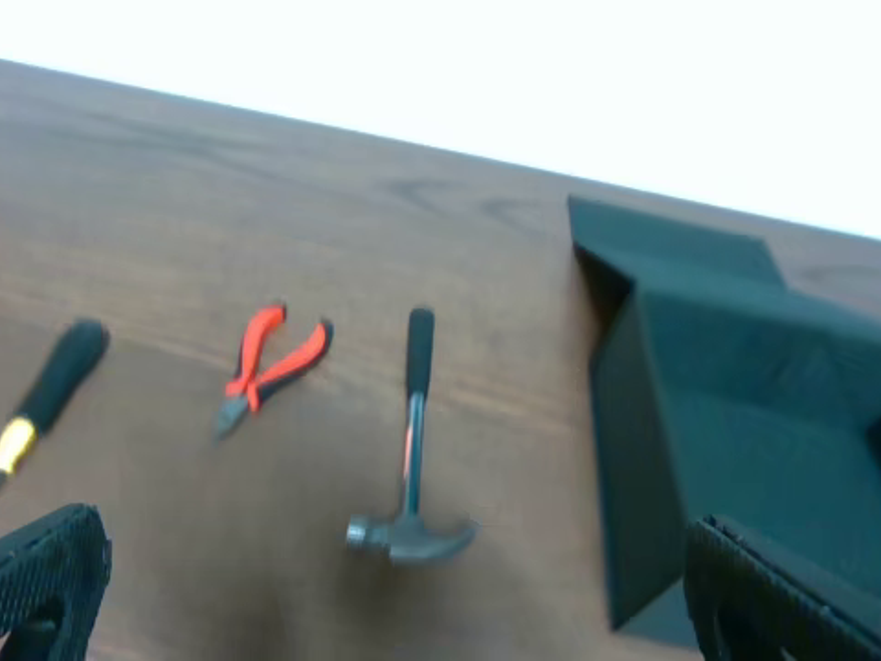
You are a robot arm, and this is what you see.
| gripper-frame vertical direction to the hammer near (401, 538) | down |
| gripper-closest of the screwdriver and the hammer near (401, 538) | the hammer |
